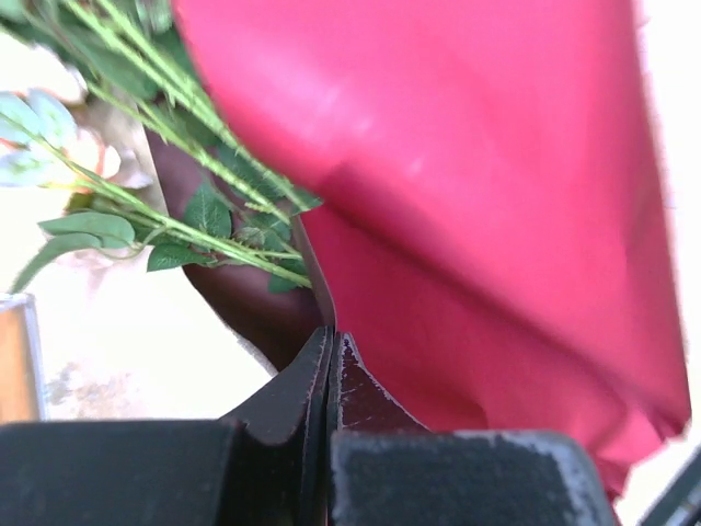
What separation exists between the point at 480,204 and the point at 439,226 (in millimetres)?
22

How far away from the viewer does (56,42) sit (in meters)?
0.202

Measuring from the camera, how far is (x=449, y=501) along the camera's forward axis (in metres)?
0.030

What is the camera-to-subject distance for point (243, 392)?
294 mm

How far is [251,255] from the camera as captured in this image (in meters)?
0.259

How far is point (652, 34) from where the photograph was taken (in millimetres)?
252

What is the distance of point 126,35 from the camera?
0.199 m

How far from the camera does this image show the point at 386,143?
18.9 centimetres

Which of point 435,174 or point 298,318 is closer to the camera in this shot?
point 435,174

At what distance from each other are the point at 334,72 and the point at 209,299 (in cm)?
16.3

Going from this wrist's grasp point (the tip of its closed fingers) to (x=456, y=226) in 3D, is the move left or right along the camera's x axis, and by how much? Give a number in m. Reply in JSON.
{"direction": "right", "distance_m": 0.054}

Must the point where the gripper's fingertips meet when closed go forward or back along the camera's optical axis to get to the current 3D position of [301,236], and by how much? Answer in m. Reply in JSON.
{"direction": "forward", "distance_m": 0.025}

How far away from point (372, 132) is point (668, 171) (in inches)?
8.19

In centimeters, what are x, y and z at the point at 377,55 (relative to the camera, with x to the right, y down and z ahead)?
(0.9, -9.3, 18.7)

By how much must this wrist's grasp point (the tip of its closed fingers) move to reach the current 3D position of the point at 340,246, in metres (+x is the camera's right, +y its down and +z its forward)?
(0.001, -0.033, 0.029)

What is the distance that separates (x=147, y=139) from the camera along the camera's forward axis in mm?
258

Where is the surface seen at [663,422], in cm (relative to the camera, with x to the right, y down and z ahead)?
(18.6, 9.5, 25.7)

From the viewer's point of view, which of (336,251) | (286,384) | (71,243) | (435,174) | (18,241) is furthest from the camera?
(18,241)

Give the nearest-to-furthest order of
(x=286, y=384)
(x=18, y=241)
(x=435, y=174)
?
(x=286, y=384)
(x=435, y=174)
(x=18, y=241)

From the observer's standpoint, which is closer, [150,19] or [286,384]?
[286,384]

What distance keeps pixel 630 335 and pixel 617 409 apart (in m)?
0.053

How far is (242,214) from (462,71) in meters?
0.149

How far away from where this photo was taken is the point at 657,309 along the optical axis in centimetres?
23.1

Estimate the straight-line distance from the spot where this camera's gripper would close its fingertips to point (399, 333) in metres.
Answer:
0.039

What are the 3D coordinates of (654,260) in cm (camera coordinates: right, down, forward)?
(15.9, -0.3, 22.6)

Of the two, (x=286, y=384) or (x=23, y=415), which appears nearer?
(x=286, y=384)

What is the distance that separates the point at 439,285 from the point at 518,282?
0.040 m
